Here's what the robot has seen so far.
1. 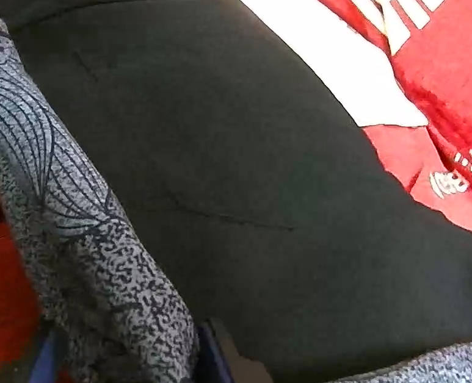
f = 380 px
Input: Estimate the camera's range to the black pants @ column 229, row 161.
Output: Estimated at 0.155 m.
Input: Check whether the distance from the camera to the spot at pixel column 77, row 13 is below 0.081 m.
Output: no
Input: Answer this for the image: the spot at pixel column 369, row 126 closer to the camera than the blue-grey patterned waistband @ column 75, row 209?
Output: no
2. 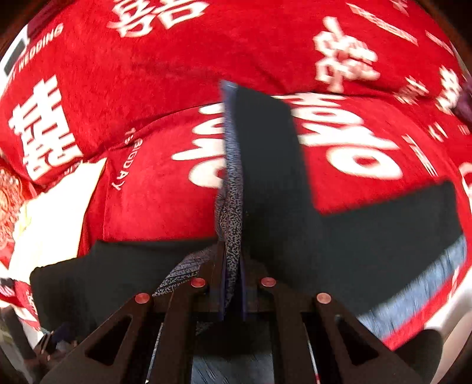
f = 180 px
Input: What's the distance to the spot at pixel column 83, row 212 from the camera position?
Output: Depth: 0.297 m.
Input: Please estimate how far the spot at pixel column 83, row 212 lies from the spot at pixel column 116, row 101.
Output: They're about 0.265 m apart.
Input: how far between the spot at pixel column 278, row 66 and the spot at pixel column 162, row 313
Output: I'd say 0.432 m.
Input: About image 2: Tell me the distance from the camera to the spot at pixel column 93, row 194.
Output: It's about 0.327 m away.
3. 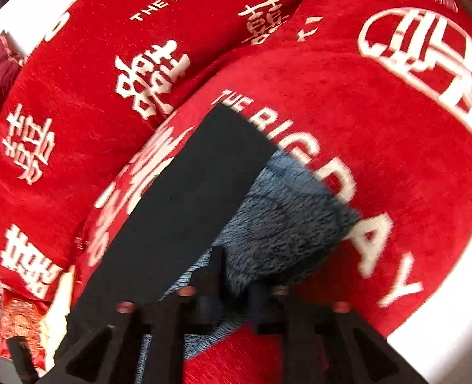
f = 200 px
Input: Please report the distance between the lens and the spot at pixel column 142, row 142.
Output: 0.458 m or so.
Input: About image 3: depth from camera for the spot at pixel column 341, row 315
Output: 0.060 m, roughly.
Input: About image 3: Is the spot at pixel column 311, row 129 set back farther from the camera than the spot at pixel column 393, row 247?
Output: yes
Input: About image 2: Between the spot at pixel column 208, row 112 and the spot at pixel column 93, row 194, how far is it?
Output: 0.323 m
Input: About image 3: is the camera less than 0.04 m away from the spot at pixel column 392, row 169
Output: no
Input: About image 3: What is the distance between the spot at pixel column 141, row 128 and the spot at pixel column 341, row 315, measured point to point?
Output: I get 0.498 m.
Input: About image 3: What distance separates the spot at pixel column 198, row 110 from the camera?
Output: It's about 0.308 m away.
